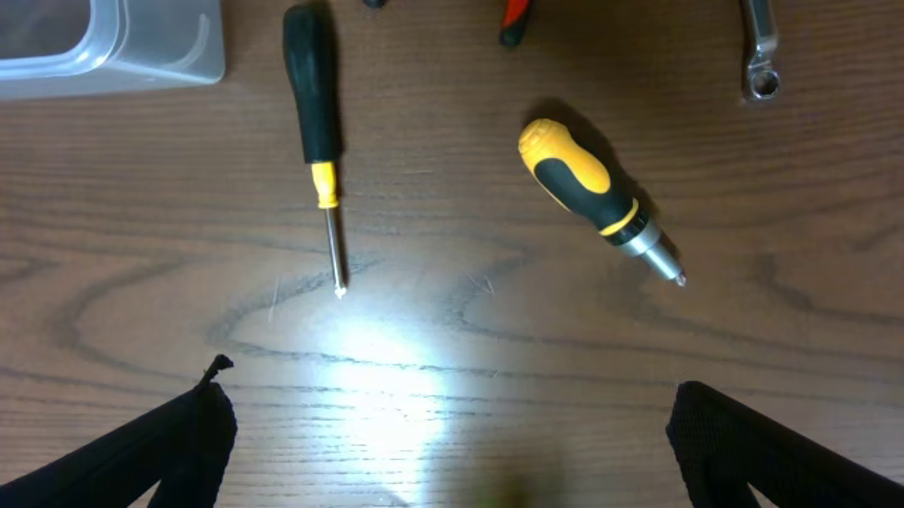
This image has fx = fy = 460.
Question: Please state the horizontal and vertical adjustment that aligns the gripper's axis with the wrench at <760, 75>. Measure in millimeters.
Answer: Right 155 mm; up 57 mm.

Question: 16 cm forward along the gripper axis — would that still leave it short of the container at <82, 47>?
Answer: No.

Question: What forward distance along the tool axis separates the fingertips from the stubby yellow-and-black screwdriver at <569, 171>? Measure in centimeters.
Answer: About 14.0 cm.

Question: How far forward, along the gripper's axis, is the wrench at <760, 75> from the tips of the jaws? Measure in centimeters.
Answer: About 17.2 cm.

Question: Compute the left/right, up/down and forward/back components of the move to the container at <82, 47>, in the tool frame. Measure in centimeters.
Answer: Left 12.1 cm; up 7.1 cm; forward 9.1 cm.

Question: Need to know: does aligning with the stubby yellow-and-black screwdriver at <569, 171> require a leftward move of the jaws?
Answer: No.

